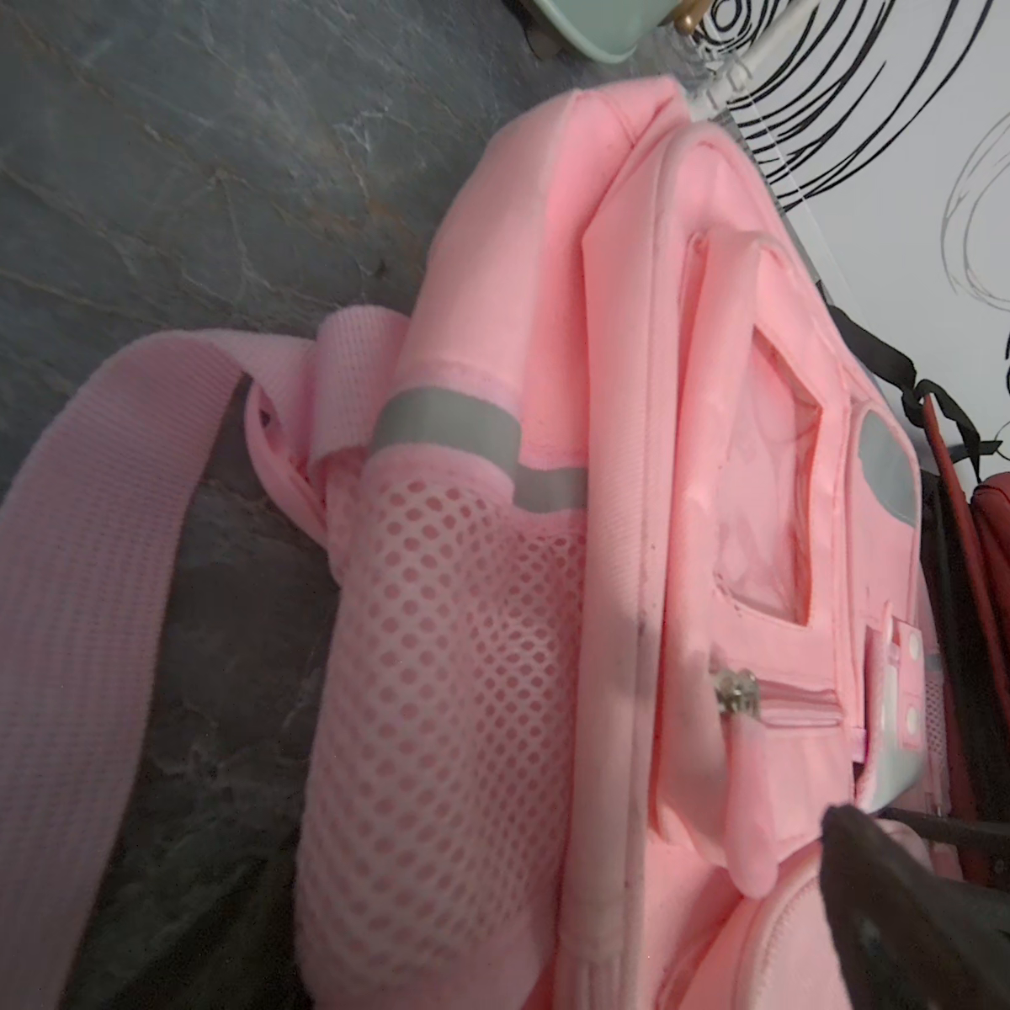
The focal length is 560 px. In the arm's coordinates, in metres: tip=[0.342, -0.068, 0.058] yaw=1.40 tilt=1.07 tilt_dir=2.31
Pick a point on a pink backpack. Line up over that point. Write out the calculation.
Pink backpack: at (627, 657)
Where the gripper would land: (582, 828)
Error right in the image: about 0.008 m
Error up in the image: about 0.026 m
Image right, in the arm's axes = (cos(yaw), sin(yaw)) = (cos(1.40), sin(1.40)) = (0.170, 0.985)
Image up, in the arm's axes = (-sin(yaw), cos(yaw)) = (-0.985, 0.170)
Move = error right * image right + error up * image up = 0.008 * (0.170, 0.985) + 0.026 * (-0.985, 0.170) = (-0.024, 0.012) m
New position = tip + move = (0.342, -0.068) + (-0.024, 0.012) = (0.318, -0.056) m
Distance to move = sqrt((-0.024)^2 + 0.012^2) = 0.027 m
Lined up to begin with (within 0.02 m)? 0.027 >= 0.02, so no
